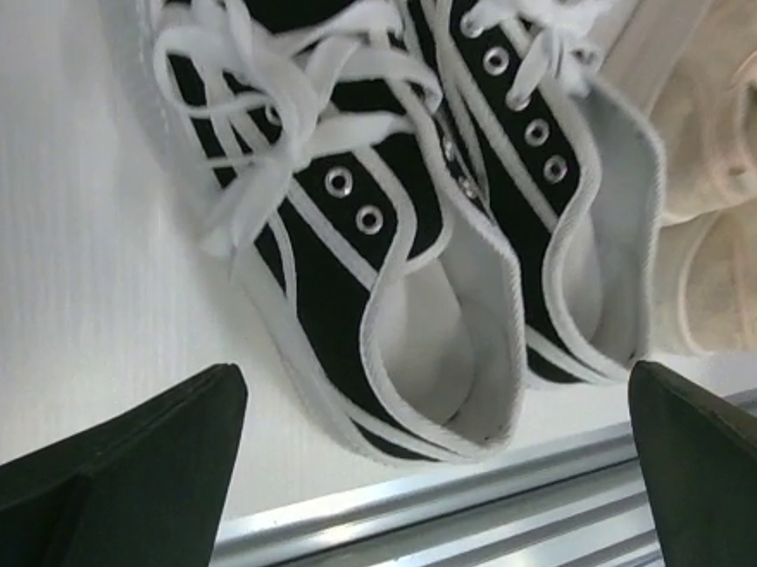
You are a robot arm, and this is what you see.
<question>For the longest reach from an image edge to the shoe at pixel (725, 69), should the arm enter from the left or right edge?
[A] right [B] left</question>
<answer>[B]</answer>
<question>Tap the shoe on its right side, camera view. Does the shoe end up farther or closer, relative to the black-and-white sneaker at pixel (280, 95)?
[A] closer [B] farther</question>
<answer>[A]</answer>
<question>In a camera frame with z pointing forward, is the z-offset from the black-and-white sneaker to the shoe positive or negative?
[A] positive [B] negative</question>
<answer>[A]</answer>
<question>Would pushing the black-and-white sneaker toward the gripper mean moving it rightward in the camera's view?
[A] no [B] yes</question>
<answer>[B]</answer>
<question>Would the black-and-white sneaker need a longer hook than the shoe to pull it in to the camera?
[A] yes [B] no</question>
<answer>[B]</answer>
